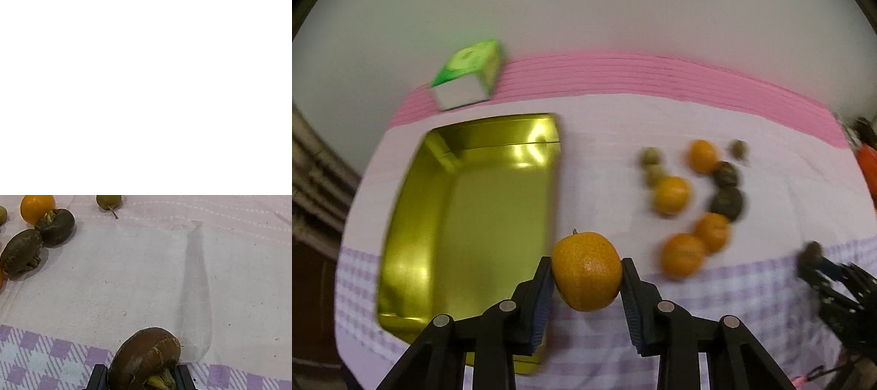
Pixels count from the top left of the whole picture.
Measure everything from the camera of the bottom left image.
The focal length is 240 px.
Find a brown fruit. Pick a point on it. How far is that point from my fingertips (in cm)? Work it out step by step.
Where the fingertips would meet: at (142, 376), depth: about 12.9 cm
Brown fruit: at (143, 365), depth: about 10.1 cm
Forward = object depth - fingertip depth = 10.1 - 12.9 = -2.8 cm
Right of the fingertips: about 0.0 cm
Down from the fingertips: about -1.3 cm
Distance = sqrt(forward^2 + right^2 + down^2) = sqrt((-2.8)^2 + 0.0^2 + (-1.3)^2) = 3.1 cm
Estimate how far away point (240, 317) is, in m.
0.149
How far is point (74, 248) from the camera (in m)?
0.195
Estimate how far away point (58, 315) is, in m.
0.162
